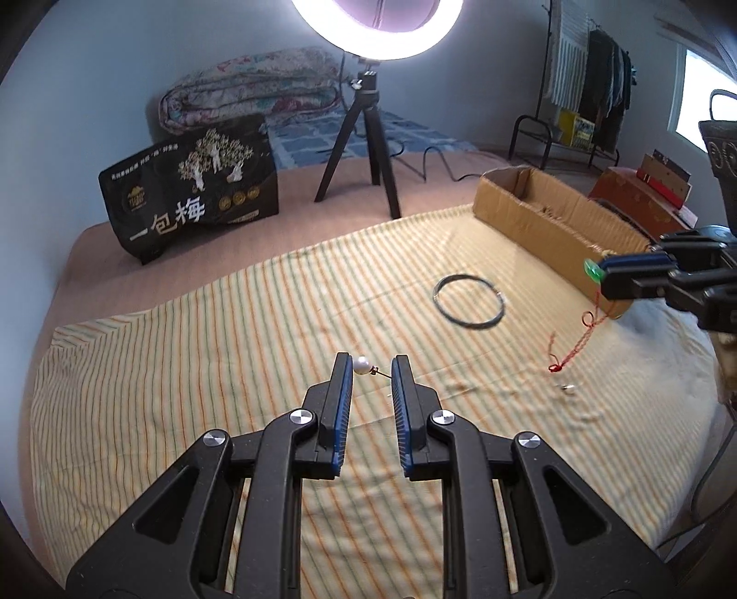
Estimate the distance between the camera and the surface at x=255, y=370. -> It's roughly 202mm from the lens.
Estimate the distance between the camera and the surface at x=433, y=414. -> It's roughly 82mm from the lens.
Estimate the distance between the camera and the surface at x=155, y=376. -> It's roughly 184mm from the lens.
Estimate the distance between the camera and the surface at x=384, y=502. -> It's roughly 140mm from the lens.
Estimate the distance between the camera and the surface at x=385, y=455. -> It's roughly 162mm from the lens.
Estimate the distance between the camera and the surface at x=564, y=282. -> It's roughly 287mm from the lens.
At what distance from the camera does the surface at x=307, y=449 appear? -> The camera is 69mm from the surface at x=307, y=449.
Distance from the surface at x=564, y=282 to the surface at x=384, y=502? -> 305mm or so.
